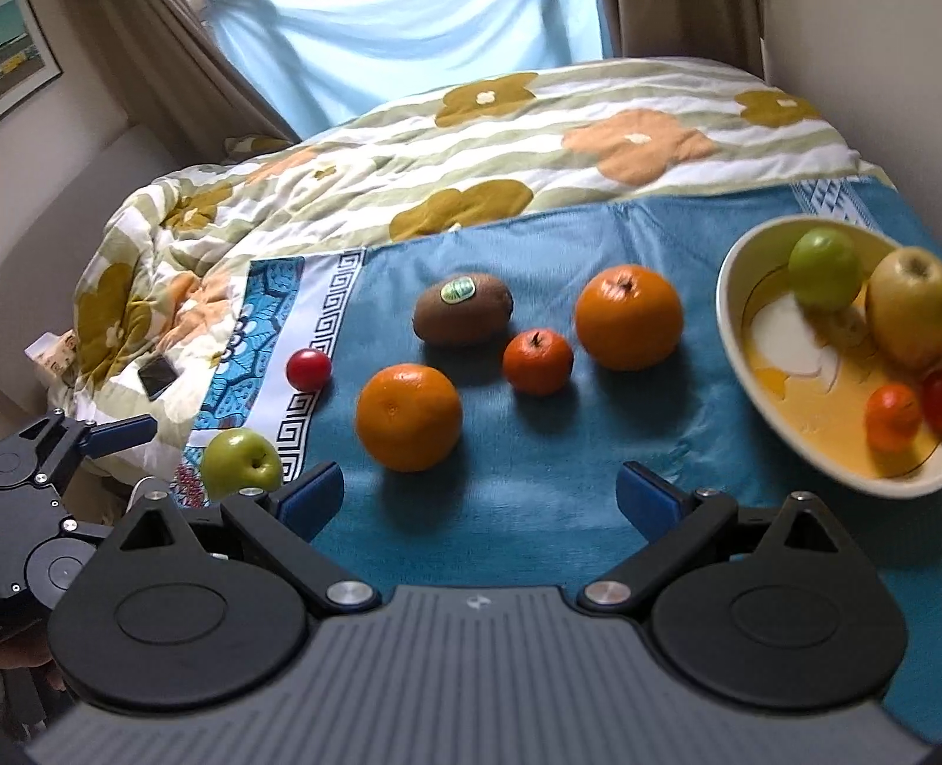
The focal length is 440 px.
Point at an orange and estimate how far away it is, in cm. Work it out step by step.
Position in the image: (408, 416)
Opposite edges: (408, 363), (408, 472)
Size in pixels = 472 - 363 = 109 px
Actual size ≈ 5.9 cm
Depth = focal length · actual size / size in pixels = 440 · 5.9 / 109 = 23.8 cm
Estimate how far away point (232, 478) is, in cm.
22.6
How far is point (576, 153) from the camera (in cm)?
73.9
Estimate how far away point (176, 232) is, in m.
0.942
